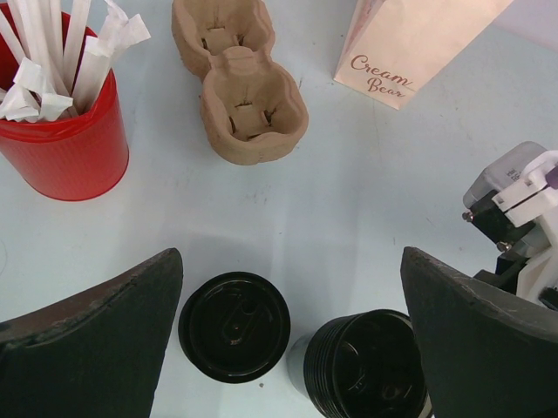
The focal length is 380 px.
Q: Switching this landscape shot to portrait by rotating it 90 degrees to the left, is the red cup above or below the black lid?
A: below
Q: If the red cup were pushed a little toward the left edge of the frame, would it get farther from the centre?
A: yes
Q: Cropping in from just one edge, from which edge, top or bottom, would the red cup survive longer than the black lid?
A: bottom
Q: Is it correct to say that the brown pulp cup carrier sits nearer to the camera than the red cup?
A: no
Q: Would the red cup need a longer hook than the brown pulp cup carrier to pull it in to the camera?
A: no
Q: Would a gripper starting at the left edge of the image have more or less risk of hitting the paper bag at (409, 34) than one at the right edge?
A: less
